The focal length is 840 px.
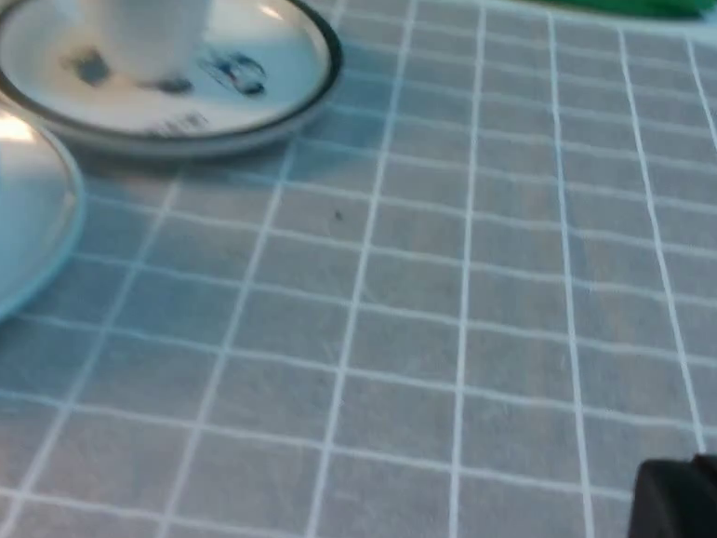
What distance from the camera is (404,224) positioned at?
415 mm

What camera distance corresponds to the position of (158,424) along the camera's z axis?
31.2 cm

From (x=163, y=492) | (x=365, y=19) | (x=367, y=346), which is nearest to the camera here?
(x=163, y=492)

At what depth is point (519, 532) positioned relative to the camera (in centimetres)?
29.4

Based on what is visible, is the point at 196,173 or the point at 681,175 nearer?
the point at 196,173

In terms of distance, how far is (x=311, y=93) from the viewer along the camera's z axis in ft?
1.493

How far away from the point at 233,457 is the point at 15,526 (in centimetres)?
7.4

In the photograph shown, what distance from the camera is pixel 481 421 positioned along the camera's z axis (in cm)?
33.0

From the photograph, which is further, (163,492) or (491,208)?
(491,208)

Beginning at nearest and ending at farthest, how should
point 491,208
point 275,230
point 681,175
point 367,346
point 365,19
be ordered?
1. point 367,346
2. point 275,230
3. point 491,208
4. point 681,175
5. point 365,19

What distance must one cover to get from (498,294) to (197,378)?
0.142m

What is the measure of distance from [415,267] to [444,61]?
0.648 ft

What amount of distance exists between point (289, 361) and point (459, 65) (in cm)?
27.2

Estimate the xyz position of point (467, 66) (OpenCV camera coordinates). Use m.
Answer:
(0.069, -0.128, 0.539)

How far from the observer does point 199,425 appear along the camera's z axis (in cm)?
31.4

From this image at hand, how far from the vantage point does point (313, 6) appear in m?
0.572

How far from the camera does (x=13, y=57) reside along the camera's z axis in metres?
0.456

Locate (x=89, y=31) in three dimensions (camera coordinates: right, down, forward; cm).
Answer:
(-15.3, -13.5, 49.3)

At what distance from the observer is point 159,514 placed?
285 mm

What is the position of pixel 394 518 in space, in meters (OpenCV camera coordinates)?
(0.013, 0.088, 0.293)

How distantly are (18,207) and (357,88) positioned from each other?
0.213 metres

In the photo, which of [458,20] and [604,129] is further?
[458,20]

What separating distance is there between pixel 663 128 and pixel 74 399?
374mm
